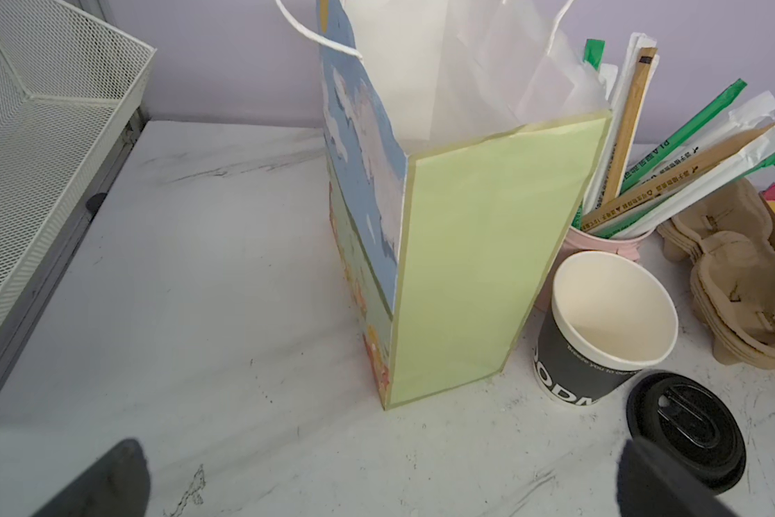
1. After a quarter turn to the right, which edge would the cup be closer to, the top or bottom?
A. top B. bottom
B. bottom
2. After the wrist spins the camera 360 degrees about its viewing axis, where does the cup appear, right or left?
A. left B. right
B. right
